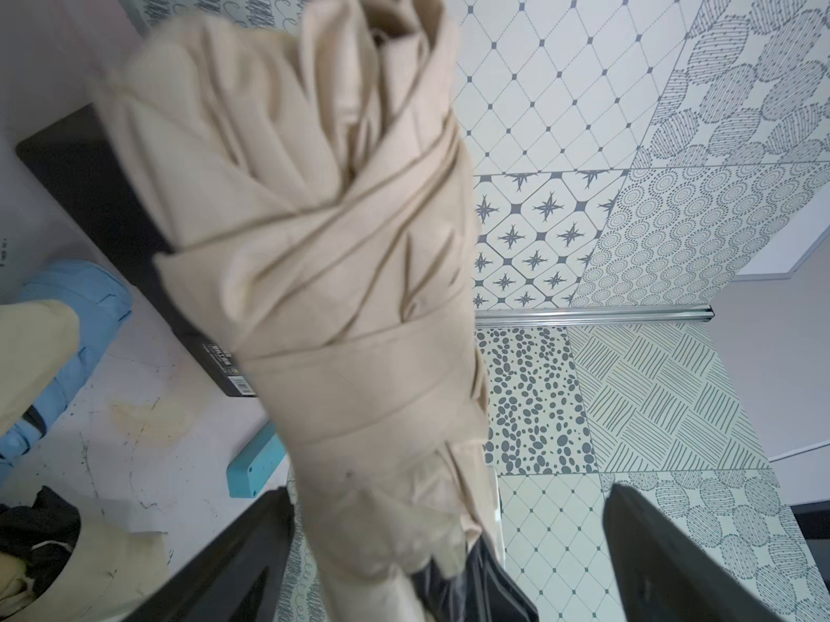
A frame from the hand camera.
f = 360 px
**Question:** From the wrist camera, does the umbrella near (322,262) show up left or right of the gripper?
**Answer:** Easy: left.

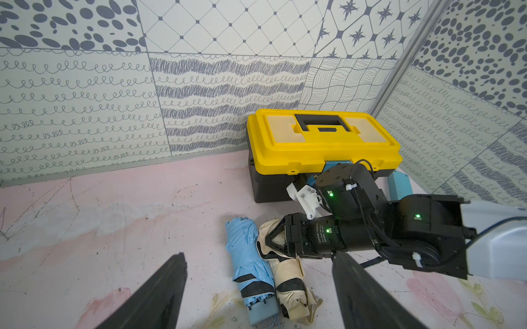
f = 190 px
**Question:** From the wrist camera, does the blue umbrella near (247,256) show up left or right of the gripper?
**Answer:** Easy: left.

